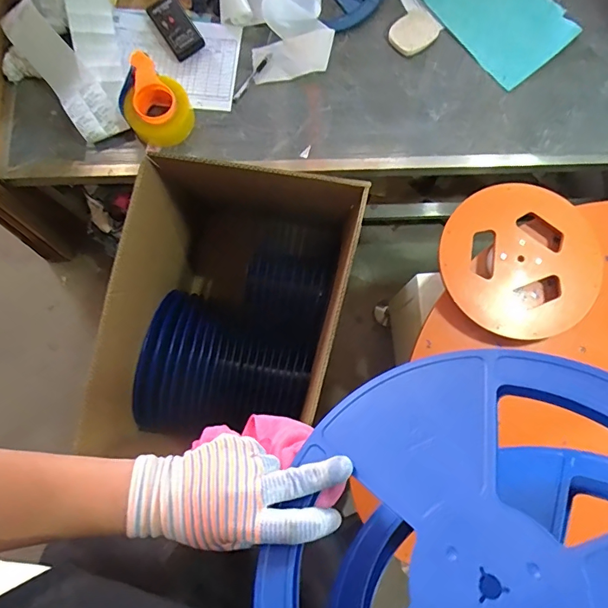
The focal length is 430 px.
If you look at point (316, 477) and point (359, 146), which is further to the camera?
point (359, 146)

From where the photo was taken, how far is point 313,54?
0.93m

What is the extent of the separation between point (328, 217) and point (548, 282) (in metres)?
0.55

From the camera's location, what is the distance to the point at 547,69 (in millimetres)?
932

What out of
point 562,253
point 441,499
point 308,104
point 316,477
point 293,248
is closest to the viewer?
point 441,499

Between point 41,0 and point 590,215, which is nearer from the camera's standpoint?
point 590,215

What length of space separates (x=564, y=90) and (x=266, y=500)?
101.5 cm

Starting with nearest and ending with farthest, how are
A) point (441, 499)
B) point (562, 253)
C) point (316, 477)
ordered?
1. point (441, 499)
2. point (316, 477)
3. point (562, 253)

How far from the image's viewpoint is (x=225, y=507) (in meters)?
0.32

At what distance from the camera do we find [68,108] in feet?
2.90

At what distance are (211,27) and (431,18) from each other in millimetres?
482

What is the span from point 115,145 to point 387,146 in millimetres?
586

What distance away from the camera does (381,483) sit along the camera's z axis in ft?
1.09

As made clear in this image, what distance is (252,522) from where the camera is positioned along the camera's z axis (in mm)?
323

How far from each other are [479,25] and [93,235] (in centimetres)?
107.4

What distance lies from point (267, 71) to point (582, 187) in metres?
0.93

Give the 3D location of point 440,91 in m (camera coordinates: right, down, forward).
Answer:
(0.288, -0.449, 0.918)

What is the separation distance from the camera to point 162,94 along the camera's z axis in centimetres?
89.6

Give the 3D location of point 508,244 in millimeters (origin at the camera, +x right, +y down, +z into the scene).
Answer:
(359, -104, 762)

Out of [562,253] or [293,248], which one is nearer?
[562,253]

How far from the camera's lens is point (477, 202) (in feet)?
2.52

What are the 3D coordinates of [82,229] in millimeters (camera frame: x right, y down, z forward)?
(-582, -195, 1140)

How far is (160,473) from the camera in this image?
357 mm
